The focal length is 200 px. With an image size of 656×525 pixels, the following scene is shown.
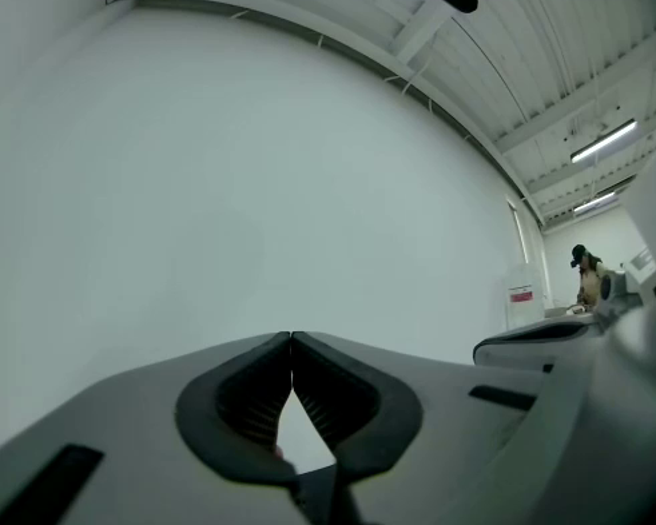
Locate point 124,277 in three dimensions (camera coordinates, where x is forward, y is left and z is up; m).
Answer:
(0.301, 0.426, -0.047)

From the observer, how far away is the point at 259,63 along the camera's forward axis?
0.615 meters

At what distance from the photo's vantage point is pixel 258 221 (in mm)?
494

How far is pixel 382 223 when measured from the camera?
74.3cm

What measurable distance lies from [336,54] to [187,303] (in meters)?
1.660

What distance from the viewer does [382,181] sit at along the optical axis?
2.649ft

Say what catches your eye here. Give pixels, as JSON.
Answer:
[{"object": "black strap", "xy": [330, 516]}]

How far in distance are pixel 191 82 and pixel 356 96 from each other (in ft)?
2.737

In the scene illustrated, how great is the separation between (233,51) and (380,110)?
0.846m

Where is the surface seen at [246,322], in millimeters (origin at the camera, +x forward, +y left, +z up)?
(435, 183, -143)

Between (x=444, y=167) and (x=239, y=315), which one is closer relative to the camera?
(x=239, y=315)

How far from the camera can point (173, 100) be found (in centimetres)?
39.7

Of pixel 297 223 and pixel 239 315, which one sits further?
pixel 297 223

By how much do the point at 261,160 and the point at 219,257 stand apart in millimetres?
319

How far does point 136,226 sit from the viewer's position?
32.7cm

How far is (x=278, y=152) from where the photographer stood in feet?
1.868

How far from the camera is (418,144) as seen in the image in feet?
3.559

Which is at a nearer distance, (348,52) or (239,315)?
(239,315)
